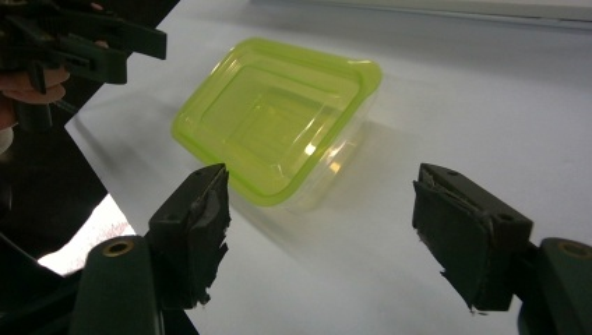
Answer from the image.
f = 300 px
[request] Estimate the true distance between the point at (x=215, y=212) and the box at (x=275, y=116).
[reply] Roughly 6.8 in
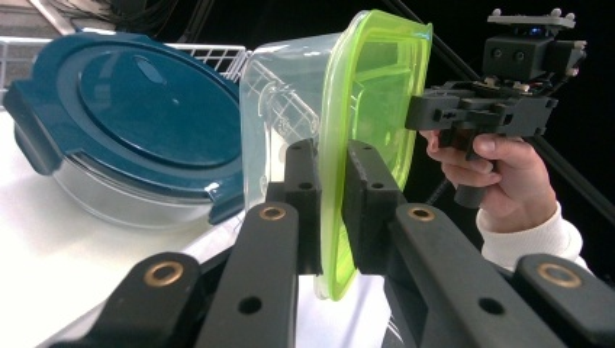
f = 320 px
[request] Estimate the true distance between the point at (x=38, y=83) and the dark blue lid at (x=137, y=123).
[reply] Roughly 1.9 in
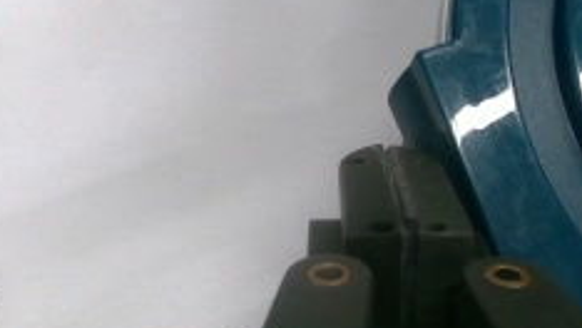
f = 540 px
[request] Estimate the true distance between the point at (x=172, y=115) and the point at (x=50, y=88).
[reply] Roughly 1.5 in
